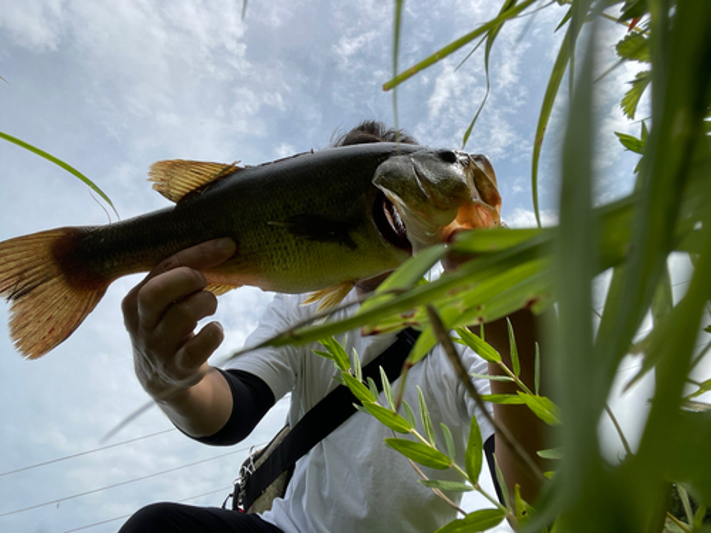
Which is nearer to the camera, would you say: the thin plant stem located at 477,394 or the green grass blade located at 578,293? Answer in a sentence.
It's the green grass blade.

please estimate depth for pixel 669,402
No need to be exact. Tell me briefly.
Approximately 217 millimetres.

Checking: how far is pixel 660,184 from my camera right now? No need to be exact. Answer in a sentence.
The depth is 228 millimetres.

